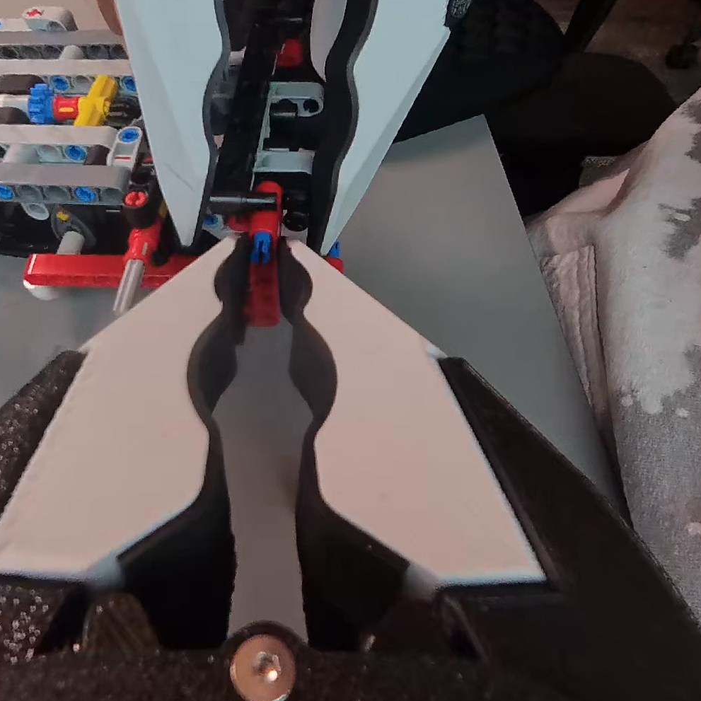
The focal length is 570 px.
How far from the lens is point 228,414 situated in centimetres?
19.2

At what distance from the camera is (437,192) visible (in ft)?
0.852

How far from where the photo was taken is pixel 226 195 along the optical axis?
138mm

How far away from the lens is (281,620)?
16.8 centimetres

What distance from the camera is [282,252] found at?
12.7 centimetres

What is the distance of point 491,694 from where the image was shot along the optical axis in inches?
2.18

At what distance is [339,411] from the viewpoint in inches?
3.41

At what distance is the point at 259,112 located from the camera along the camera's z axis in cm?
15.3

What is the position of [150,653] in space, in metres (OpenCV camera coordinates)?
(-0.020, 0.028, 0.053)

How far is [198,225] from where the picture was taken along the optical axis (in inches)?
5.50
